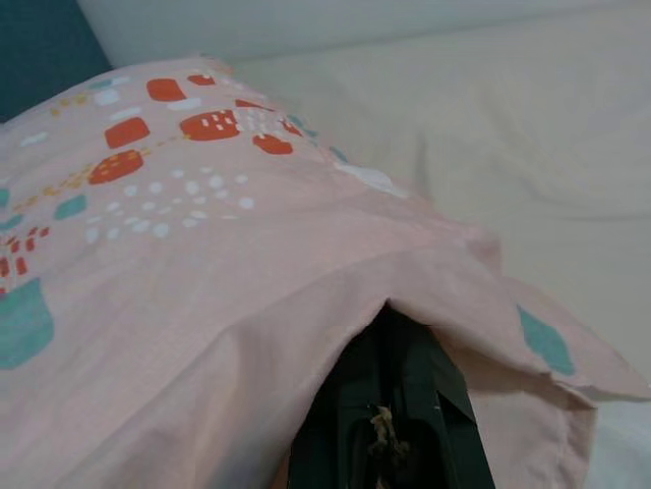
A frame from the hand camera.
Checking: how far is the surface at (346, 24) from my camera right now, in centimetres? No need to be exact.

Approximately 83 centimetres.

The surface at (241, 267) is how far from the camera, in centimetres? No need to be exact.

I'd say 11 centimetres.

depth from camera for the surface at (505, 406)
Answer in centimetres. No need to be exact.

11 centimetres, roughly.

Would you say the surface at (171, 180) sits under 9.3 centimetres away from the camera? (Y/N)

N

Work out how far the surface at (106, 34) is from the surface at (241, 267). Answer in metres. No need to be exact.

Roughly 1.01 metres in a straight line.

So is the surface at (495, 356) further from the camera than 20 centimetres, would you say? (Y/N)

N

